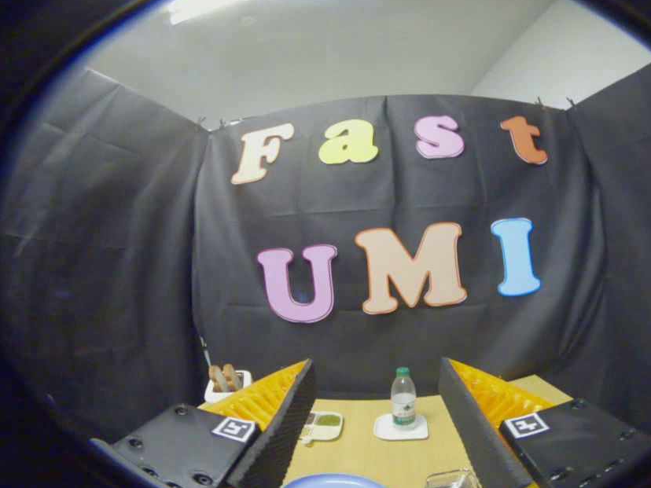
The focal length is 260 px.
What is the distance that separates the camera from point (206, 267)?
0.96 metres

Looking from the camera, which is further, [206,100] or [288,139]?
[206,100]

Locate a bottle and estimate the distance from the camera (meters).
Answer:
(403, 397), 0.479 meters

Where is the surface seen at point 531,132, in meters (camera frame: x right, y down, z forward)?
(0.788, -0.559, 0.699)

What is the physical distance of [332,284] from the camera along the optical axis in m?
0.83

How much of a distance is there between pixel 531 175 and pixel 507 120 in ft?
0.99

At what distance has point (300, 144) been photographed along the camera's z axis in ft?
3.11

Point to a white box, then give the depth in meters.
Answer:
[228, 383], 0.544 meters

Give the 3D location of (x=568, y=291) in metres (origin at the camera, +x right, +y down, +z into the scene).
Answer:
(0.808, 0.174, 0.568)

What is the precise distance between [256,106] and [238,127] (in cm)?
45.6

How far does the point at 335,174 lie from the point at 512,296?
779mm

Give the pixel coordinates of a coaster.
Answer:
(400, 427)

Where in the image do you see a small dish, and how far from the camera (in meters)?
[325, 424], 0.533 meters

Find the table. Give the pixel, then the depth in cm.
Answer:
(377, 449), 41.0 cm

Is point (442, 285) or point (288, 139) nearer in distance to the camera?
point (442, 285)

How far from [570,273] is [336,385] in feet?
3.12

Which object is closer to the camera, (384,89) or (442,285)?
(442,285)

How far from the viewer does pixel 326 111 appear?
952 millimetres

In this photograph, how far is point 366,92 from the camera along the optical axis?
1274 millimetres

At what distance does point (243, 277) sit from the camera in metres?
0.91

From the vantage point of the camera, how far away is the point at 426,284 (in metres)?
0.76

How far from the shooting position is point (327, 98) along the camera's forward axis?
1311 millimetres
